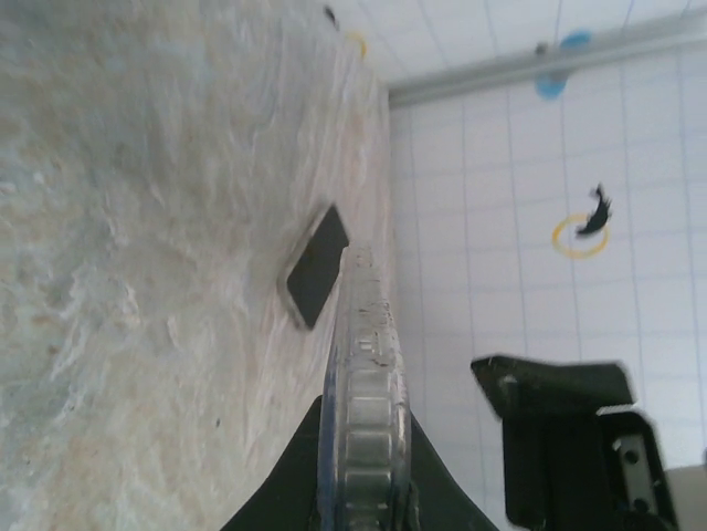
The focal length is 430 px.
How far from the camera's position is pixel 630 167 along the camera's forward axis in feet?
2.207

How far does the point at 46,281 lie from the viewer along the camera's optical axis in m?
0.221

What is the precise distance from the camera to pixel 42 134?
22.3 centimetres

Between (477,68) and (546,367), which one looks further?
(477,68)

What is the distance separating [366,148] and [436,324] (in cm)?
33.9

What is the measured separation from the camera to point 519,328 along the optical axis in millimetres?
730

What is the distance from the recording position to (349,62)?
0.609 m

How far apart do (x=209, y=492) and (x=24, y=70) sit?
11.41 inches

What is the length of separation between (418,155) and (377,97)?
0.147 metres

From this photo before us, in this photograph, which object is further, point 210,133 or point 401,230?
point 401,230

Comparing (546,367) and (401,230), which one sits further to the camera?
(401,230)

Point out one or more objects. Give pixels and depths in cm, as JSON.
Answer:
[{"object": "dark slab", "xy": [317, 267], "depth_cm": 46.3}]

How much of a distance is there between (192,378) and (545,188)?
63.7 cm

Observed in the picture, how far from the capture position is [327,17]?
0.553 meters

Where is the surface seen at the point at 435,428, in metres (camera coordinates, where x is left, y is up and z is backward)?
(-0.150, -0.289, -0.777)

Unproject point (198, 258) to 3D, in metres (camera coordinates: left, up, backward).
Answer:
(0.114, 0.007, -0.321)

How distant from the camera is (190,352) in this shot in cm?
30.8

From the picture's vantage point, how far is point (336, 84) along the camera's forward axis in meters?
0.565
